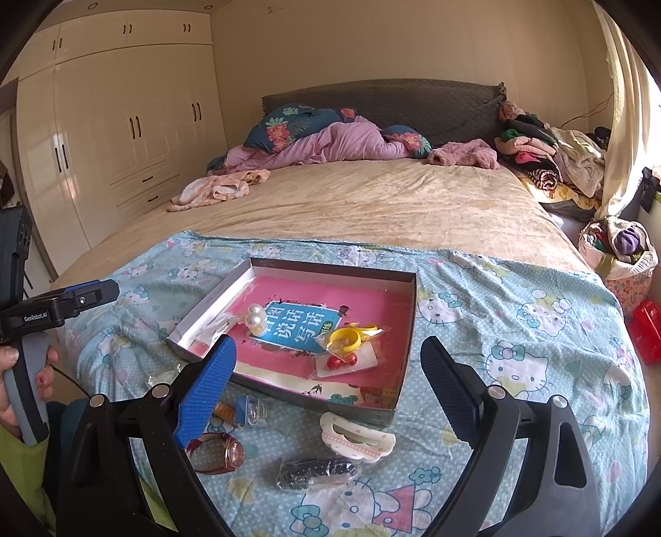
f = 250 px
Does the gap between the lens and the white hair clip at (357, 436) exceed 80mm?
Options: No | Yes
-> Yes
Does the gap between the lens and the dark beaded bag at (316, 473) exceed 400mm?
Options: No | Yes
-> No
Does the gap between the lens and the point at (246, 430) exceed 100mm?
Options: Yes | No
-> Yes
Does the gap between the lens and the point at (427, 345) exceed 82mm?
Options: No | Yes
-> Yes
Does the gap between the lens and the point at (337, 407) exceed 400mm?
Options: Yes | No
-> No
Does the gap between the lens and the point at (436, 420) exceed 130mm?
Options: Yes | No
-> Yes
